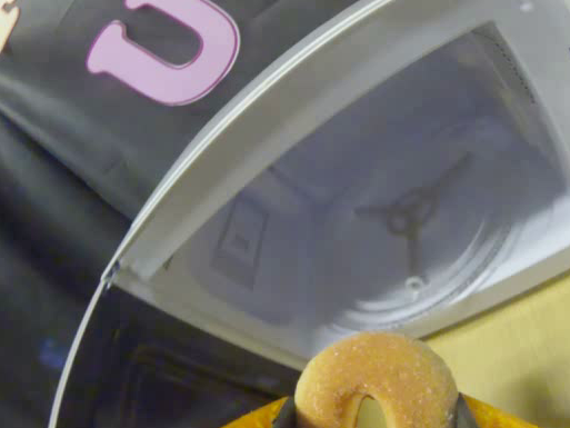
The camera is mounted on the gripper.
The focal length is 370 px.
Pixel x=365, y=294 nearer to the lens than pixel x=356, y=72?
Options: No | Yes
No

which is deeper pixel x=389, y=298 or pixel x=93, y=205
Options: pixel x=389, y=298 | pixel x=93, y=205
pixel x=93, y=205

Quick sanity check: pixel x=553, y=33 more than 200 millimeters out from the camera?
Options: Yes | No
No

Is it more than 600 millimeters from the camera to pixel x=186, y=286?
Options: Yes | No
No

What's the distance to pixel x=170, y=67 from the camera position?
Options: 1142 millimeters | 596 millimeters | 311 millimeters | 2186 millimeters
596 millimeters

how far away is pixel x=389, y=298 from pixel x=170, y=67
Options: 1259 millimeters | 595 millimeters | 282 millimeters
595 millimeters

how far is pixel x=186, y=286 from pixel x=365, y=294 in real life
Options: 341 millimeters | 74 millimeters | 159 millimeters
159 millimeters

